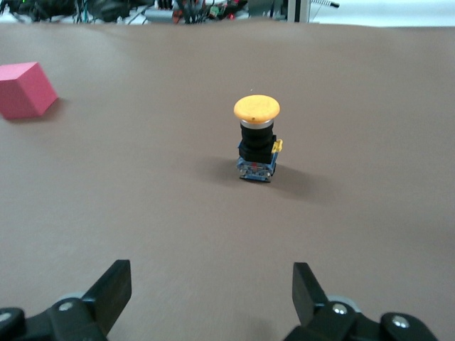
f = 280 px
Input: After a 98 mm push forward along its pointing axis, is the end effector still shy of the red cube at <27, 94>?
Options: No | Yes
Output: Yes
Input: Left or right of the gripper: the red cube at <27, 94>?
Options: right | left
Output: left
